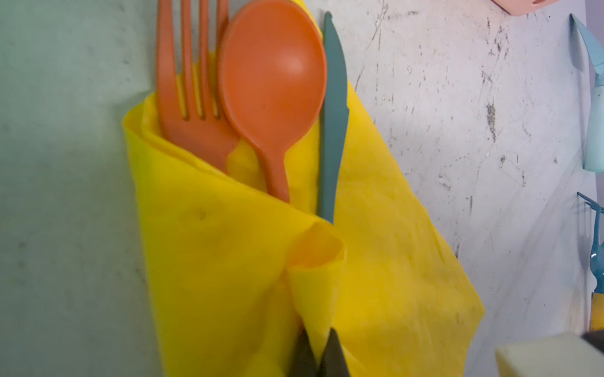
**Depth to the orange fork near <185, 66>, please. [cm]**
Approx. 8.9 cm

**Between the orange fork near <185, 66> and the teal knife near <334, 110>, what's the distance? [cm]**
Approx. 5.6 cm

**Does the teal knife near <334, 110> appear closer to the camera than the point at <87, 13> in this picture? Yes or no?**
No

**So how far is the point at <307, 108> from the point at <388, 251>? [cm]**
Approx. 7.4 cm

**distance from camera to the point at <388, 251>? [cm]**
Approx. 13.4 cm

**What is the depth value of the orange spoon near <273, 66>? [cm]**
Approx. 9.9 cm

